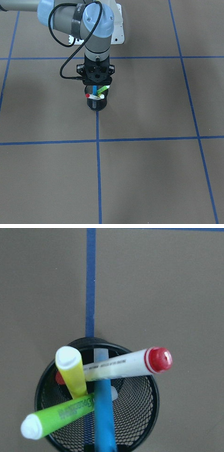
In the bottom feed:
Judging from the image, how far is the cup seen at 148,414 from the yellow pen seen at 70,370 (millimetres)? 86 mm
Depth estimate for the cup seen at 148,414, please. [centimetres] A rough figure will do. 18 cm
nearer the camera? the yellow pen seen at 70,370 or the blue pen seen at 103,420 the yellow pen
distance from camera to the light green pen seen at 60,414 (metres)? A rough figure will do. 0.14 m
